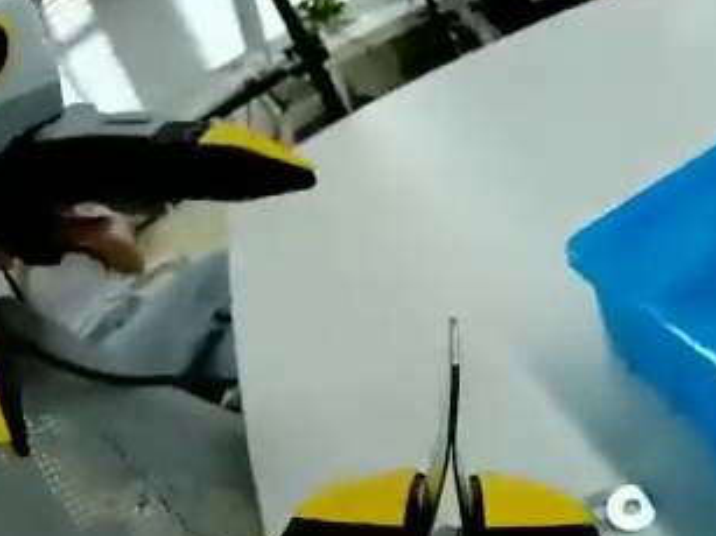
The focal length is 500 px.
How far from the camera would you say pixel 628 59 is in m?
0.41

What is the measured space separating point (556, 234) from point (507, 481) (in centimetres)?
19.2

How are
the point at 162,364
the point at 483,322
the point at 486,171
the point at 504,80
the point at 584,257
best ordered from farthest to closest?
the point at 162,364
the point at 504,80
the point at 486,171
the point at 483,322
the point at 584,257

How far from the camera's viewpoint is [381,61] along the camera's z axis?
8.913 feet

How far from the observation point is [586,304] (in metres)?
0.21

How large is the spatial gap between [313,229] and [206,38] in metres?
3.76

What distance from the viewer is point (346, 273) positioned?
335 mm

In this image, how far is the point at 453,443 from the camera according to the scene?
0.599ft

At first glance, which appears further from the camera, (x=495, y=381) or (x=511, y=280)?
(x=511, y=280)

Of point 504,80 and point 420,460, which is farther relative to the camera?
point 504,80

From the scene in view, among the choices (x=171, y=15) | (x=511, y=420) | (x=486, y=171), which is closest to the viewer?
(x=511, y=420)

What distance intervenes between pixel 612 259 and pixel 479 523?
11.8cm

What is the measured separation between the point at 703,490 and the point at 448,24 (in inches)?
90.27

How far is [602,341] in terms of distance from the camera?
0.612ft

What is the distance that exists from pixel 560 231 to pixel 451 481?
0.15 meters

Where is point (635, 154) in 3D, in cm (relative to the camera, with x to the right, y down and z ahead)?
(18.0, -7.3, 27.7)

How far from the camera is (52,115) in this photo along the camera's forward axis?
18.1cm

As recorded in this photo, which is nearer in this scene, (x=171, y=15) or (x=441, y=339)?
(x=441, y=339)

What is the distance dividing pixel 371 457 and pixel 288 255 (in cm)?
23.0

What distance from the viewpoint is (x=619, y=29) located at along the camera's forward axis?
50.8 cm

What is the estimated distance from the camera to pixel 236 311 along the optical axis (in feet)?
1.21

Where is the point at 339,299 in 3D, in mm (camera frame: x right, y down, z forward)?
(-12, 20, 313)

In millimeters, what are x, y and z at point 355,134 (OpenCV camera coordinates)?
(-6, -168, 603)
